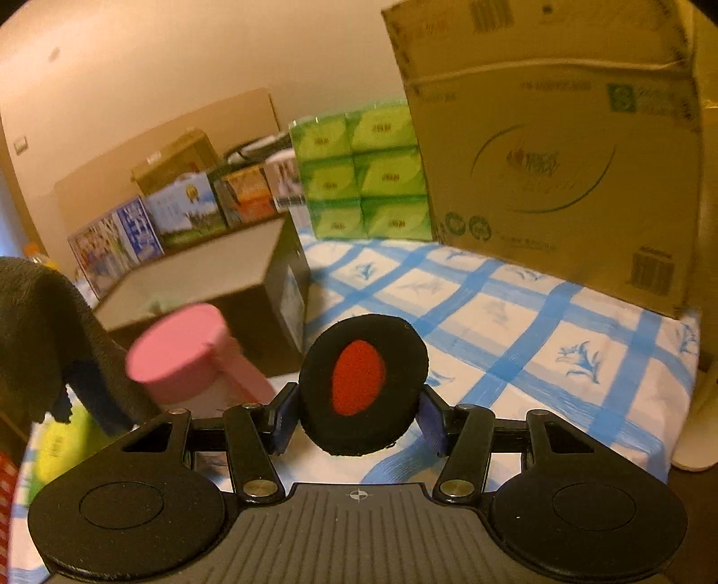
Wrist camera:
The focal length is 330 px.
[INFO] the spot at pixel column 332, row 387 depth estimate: 13.2 centimeters.
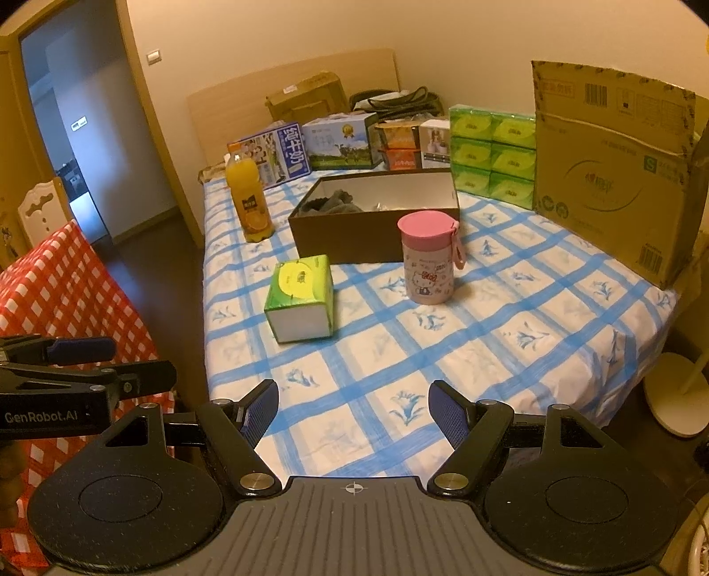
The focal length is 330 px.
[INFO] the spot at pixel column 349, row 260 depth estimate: 69.1 centimeters.
